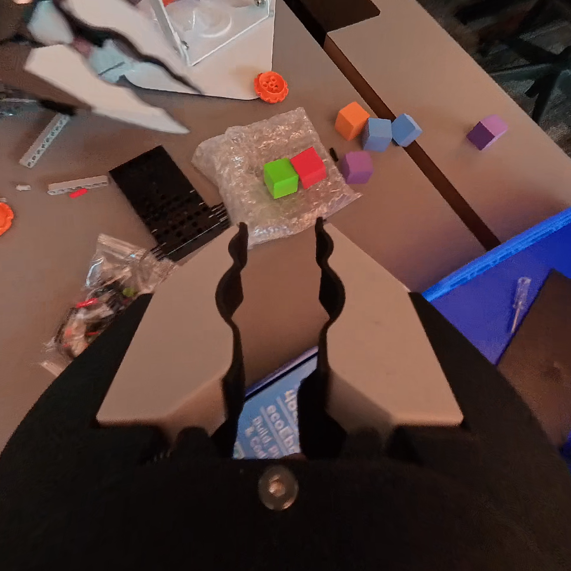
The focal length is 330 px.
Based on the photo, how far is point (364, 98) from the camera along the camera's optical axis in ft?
1.335

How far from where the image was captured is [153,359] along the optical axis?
7.5 centimetres

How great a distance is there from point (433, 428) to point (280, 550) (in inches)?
1.34

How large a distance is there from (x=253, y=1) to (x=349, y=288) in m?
0.495

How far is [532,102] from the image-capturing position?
138.6cm

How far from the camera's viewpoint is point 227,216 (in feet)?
1.011

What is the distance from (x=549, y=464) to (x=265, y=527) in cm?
4.9

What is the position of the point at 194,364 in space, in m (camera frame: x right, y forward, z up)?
(-0.020, 0.074, -0.017)

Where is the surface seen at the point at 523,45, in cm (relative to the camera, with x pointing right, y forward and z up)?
(95.7, 126.8, 97.7)

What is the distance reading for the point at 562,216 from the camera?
0.243 meters

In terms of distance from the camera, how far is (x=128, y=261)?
0.288 m

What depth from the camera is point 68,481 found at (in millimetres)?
56

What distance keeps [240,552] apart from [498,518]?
0.036m

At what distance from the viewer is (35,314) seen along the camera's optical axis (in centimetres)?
28.6

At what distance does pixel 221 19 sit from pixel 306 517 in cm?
50.0

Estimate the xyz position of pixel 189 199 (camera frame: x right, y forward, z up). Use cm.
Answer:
(-9.1, 30.5, 8.4)

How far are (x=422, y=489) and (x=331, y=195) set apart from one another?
29.5cm

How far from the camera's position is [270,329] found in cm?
30.3
